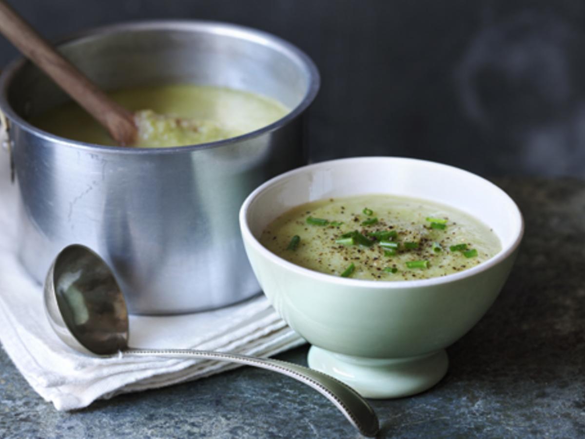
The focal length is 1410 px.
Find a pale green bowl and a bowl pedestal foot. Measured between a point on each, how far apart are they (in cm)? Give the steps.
Pale green bowl: pixel (378, 309), depth: about 64.4 cm
Bowl pedestal foot: pixel (382, 372), depth: about 69.3 cm
Gap in the image plane: about 3.5 cm
Depth gap = 69.3 - 64.4 = 4.9 cm
Straight-line distance = sqrt(gap in the image plane^2 + depth gap^2) = sqrt(3.5^2 + 4.9^2) = 6.0 cm
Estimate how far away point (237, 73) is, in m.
0.88
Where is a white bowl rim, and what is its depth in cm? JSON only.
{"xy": [373, 282], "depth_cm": 63.9}
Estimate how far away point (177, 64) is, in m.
0.88
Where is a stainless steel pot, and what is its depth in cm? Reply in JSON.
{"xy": [157, 185], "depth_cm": 71.9}
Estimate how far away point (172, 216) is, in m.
0.73
